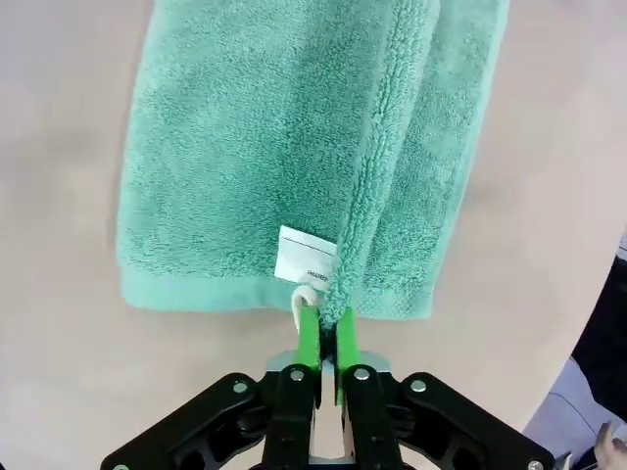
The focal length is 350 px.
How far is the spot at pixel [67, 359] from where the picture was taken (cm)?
20.0 centimeters.

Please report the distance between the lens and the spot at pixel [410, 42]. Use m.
It's about 0.112 meters away.

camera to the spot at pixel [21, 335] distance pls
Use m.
The spot at pixel [21, 335] sits about 0.191 meters away.

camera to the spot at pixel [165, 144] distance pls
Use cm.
I'd say 14.4 centimeters.

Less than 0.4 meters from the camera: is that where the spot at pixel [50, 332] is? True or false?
True.

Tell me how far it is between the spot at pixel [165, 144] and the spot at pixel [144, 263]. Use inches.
Somewhere around 2.3 inches.

